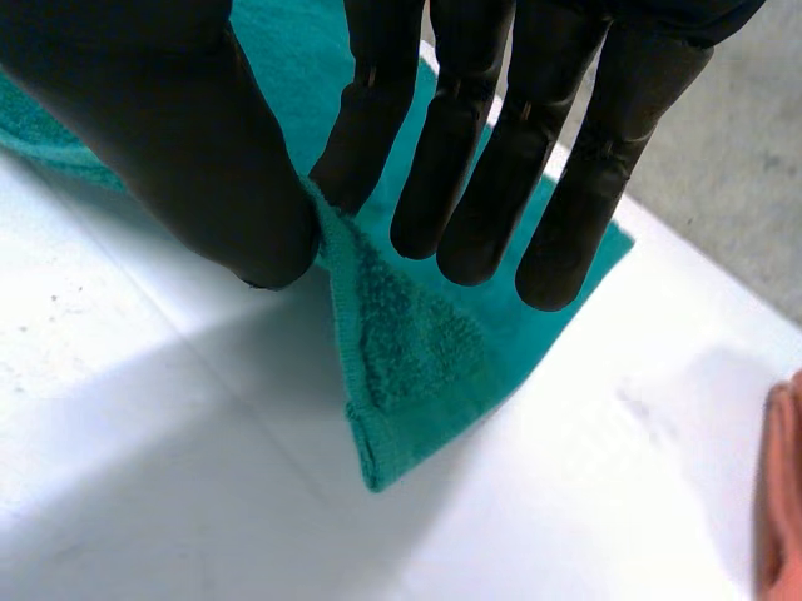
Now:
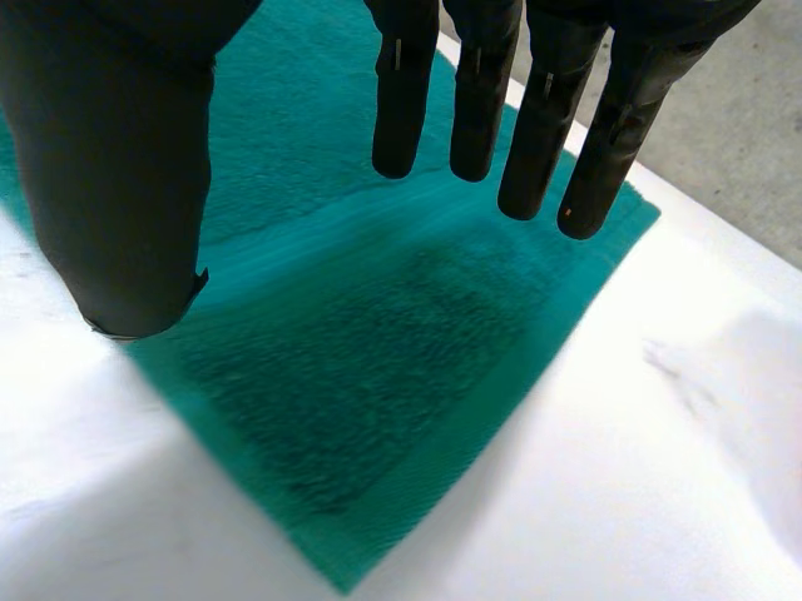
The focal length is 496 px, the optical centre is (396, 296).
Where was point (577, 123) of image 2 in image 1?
[558, 145]
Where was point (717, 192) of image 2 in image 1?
[690, 221]
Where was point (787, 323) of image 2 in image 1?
[748, 355]
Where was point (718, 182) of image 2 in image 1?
[691, 212]
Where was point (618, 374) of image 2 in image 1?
[592, 412]
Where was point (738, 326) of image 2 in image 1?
[703, 359]
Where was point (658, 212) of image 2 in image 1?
[632, 241]
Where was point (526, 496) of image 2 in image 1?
[508, 533]
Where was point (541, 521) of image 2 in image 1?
[521, 557]
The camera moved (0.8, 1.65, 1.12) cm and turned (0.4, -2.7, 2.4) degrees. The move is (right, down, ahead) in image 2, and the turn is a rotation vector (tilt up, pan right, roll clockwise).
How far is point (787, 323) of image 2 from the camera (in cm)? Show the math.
In image 1: (748, 355)
Lens distortion: small
With the camera's turn undone = (748, 355) rotated by (-0.4, 2.7, -2.4) degrees = (787, 345)
Disparity in y = 345 - 323 = 22 px
Pixels from centre = 345 - 296 = 49 px
Depth = (focal length * move down - pixels from centre * move ahead) / disparity = (496 * 1.65 - 49 * 1.12) / 22 = (818.4 - 54.88) / 22 = 763.52 / 22 = 34.7 cm
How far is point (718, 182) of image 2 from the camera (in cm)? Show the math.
In image 1: (691, 212)
Lens distortion: small
With the camera's turn undone = (691, 212) rotated by (-0.4, 2.7, -2.4) degrees = (719, 200)
Disparity in y = 200 - 182 = 18 px
Pixels from centre = 200 - 296 = -96 px
Depth = (focal length * move down - pixels from centre * move ahead) / disparity = (496 * 1.65 - (-96) * 1.12) / 18 = (818.4 - (-107.52)) / 18 = 925.92 / 18 = 51.4 cm
